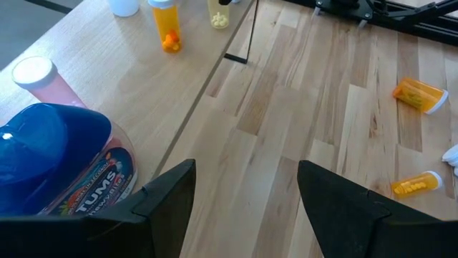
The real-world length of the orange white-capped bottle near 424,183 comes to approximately 6.7 cm.
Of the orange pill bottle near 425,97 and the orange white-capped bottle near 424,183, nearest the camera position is the orange white-capped bottle.
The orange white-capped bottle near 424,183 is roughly 2.5 cm across.
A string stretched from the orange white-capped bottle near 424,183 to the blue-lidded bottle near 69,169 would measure 42.8 cm.
